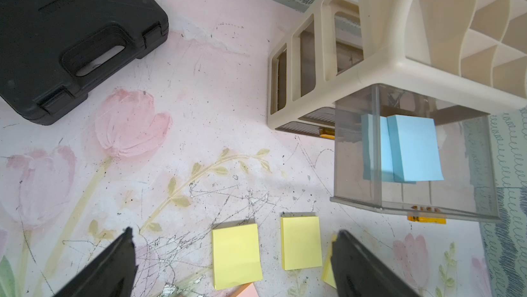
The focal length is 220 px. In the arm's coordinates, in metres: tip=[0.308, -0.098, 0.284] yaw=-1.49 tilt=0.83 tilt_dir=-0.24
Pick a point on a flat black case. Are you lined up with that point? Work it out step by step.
Flat black case: at (31, 18)
Spot straight below the gripper: (179, 208)
Gap right in the picture ≈ -0.206 m
Gap up in the picture ≈ 0.220 m
Picture right, in the arm's axes = (cos(yaw), sin(yaw)) = (cos(-1.49), sin(-1.49)) = (0.081, -0.997)
Picture up, in the arm's axes = (-sin(yaw), cos(yaw)) = (0.997, 0.081)
Move = gap right * picture right + gap up * picture up = -0.206 * (0.081, -0.997) + 0.220 * (0.997, 0.081) = (0.203, 0.223) m
New position = tip + move = (0.308, -0.098) + (0.203, 0.223) = (0.511, 0.125) m
Length of the move = sqrt(0.203^2 + 0.223^2) = 0.302 m
Lined up (within 0.02 m)? 0.302 >= 0.02, so no
